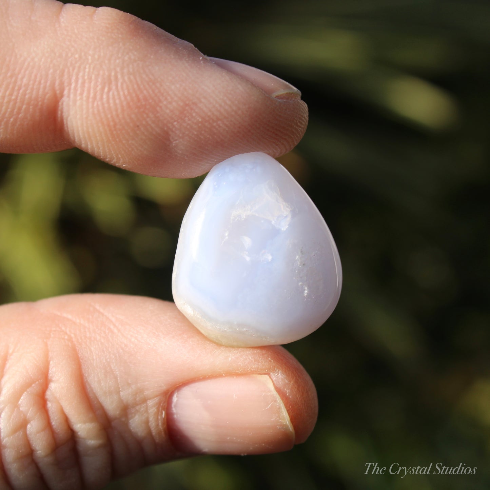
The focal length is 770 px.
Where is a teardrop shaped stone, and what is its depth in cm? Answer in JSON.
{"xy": [254, 256], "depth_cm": 9.2}
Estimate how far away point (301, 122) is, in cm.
10.1
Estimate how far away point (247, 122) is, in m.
0.097
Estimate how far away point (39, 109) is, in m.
0.097
